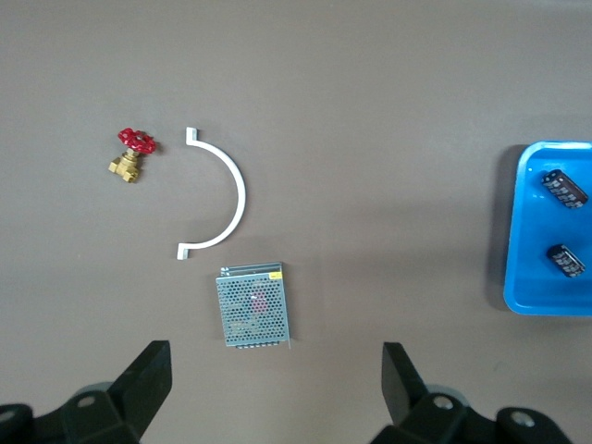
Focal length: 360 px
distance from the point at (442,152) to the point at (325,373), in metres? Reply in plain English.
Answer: Measured point to point, the point at (442,152) and the point at (325,373) are 0.401 metres apart.
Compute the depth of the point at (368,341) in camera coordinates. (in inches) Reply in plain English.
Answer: Along the camera's viewing axis, the point at (368,341) is 23.1 inches out.
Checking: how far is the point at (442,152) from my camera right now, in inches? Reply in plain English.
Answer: The point at (442,152) sits 21.5 inches from the camera.
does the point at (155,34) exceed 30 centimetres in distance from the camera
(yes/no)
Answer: Yes
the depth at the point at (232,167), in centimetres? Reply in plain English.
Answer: The point at (232,167) has a depth from the camera of 52.3 centimetres.
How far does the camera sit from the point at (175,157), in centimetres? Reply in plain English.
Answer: From the lens, the point at (175,157) is about 54.4 centimetres away.
